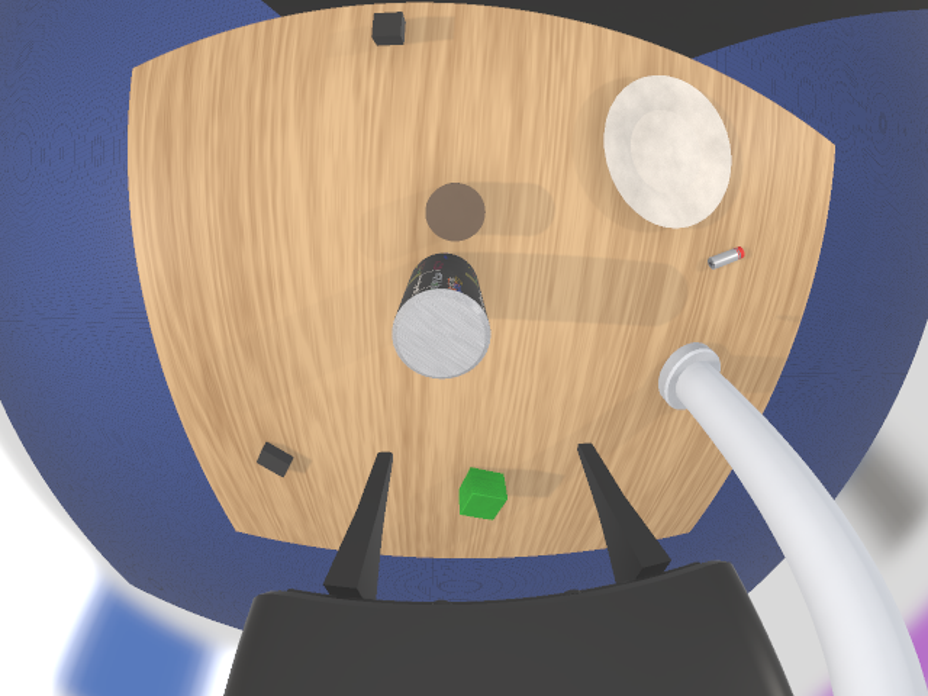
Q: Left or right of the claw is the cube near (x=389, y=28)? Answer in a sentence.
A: The lateral correction needed for the cube near (x=389, y=28) is to the left.
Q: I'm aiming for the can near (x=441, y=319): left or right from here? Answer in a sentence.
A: From the hand's current position, the can near (x=441, y=319) is to the left.
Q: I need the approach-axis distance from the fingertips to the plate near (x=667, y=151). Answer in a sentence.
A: In the pointing direction, the distance still to close between the jaws and the plate near (x=667, y=151) is 21.7 cm.
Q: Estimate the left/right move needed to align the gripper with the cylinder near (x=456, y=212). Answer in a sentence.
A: The sideways correction needed to align the end effector with the cylinder near (x=456, y=212) is 1.2 cm to the left.
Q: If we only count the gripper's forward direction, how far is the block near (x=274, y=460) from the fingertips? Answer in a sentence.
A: Projected onto the approach axis, the distance from the fingertips to the block near (x=274, y=460) comes to 20.4 cm.
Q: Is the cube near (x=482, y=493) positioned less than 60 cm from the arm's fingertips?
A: Yep.
